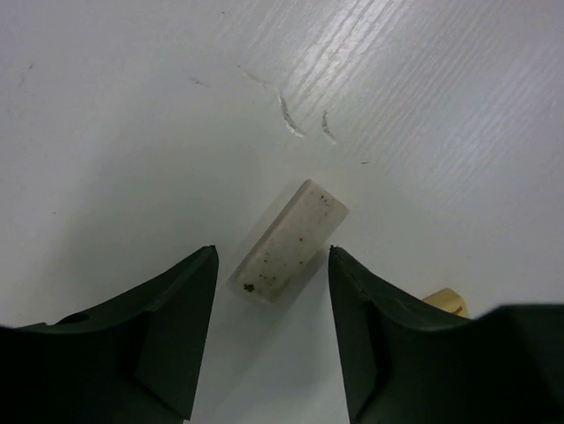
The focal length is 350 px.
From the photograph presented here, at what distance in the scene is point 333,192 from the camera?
149 mm

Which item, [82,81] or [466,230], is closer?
[82,81]

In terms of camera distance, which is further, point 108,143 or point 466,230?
point 466,230

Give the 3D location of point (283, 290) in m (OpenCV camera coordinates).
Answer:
(0.001, 0.035, 0.155)

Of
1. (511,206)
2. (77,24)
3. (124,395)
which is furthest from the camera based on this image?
(511,206)

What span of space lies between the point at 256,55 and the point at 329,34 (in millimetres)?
30

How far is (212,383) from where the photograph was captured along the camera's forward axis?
0.163m

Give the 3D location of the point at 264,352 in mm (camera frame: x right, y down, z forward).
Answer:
(-8, 66, 162)

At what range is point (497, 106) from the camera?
0.481ft

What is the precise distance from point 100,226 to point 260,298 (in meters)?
0.074

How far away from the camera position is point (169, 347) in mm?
90

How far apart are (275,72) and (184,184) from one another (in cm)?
5.8

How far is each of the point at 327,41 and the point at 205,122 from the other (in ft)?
0.189

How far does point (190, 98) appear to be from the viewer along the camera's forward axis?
13.6 cm

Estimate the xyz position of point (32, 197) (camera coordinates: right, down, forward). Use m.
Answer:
(-0.100, -0.006, 0.139)

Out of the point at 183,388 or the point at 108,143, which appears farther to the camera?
the point at 108,143

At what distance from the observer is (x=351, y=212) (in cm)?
15.1

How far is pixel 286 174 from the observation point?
0.145 meters

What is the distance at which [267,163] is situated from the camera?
5.66 inches

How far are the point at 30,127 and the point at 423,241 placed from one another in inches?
6.67

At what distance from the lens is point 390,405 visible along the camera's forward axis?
6.9 cm

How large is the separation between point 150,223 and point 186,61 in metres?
0.066

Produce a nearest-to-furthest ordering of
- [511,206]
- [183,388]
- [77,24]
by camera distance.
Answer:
[183,388]
[77,24]
[511,206]
